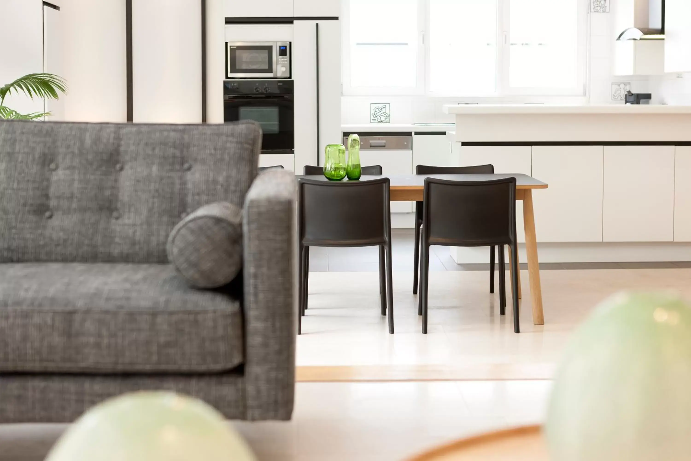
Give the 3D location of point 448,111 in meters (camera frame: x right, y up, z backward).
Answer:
(0.68, 0.79, -5.28)

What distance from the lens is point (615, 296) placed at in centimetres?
86

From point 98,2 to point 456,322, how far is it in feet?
14.0

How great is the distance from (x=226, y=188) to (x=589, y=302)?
2.53 m

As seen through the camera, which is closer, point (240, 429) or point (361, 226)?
point (240, 429)

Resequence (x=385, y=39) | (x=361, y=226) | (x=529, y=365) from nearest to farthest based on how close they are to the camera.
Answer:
(x=529, y=365) → (x=361, y=226) → (x=385, y=39)

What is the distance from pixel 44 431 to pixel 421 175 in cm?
261

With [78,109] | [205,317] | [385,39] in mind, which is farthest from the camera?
[385,39]

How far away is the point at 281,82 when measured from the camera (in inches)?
262

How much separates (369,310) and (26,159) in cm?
206

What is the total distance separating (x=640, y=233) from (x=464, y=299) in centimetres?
186

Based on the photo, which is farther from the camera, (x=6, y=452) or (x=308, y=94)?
(x=308, y=94)

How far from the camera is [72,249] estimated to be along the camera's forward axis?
2434mm

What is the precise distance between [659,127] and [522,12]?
284 centimetres

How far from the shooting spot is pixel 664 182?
542 centimetres

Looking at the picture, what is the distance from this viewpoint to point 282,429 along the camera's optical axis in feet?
7.30

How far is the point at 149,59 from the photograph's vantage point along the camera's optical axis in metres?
6.65

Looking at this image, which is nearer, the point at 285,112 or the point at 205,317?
the point at 205,317

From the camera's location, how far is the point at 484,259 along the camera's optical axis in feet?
17.7

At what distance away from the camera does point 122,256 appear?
7.99 ft

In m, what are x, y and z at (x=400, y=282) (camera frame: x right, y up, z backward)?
(0.33, -0.31, -4.77)

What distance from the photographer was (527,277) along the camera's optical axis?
491cm

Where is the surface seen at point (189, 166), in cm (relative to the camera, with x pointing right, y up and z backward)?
(-48, 20, -247)
